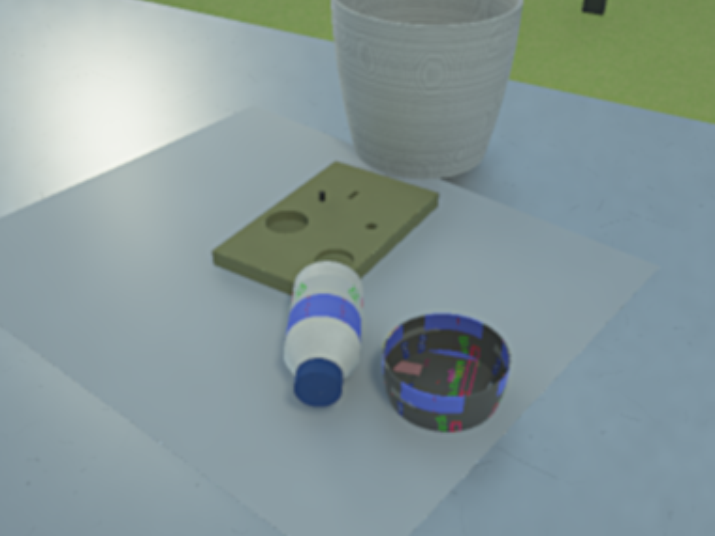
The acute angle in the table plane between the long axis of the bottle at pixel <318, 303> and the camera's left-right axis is 88°.
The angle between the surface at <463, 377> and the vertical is 90°.
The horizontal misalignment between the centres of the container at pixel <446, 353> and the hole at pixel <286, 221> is 21.5 cm.
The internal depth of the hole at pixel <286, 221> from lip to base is 0.9 cm.
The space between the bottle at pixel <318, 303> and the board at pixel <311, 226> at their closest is 0.7 cm.
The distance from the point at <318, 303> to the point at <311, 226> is 14.9 cm.
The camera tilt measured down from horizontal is 36°.
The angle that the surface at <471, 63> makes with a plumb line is 4°.
